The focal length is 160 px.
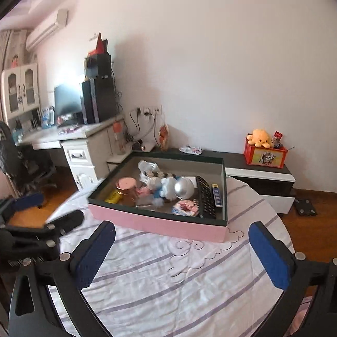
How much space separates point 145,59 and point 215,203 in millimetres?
1332

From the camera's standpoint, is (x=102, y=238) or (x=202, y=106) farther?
(x=202, y=106)

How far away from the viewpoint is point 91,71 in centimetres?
99.7

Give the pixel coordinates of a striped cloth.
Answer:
[184, 272]

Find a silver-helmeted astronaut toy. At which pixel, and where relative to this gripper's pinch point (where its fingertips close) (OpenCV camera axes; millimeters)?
(184,188), offset (21, -2, 203)

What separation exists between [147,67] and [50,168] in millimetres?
1540

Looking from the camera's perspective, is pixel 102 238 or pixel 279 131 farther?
pixel 279 131

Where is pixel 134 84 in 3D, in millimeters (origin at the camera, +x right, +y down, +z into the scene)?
(-314, -749, 1268)

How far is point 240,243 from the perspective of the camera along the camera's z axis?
250mm

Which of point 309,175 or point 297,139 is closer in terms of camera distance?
point 297,139

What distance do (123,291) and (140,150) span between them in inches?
47.06

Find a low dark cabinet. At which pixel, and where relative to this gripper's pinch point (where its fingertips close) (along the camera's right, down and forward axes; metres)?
[259,168], offset (0.675, -0.048, 0.948)

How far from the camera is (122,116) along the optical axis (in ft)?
4.606

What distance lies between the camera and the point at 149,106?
1.339m

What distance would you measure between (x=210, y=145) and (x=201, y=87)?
0.518 meters

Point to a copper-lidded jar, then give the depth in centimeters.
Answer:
(126,184), 34.2 centimeters

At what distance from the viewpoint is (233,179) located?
429 millimetres

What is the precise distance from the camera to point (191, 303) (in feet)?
0.542

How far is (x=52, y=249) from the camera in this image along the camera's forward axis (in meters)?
0.081

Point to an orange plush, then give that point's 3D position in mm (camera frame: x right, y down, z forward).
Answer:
[259,137], at (667, -241, 1030)

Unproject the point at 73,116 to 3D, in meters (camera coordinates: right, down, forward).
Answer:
(-1.051, -0.587, 1.474)

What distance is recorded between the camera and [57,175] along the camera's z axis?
1.956m

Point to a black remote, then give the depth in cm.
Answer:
(205, 201), 32.2 cm
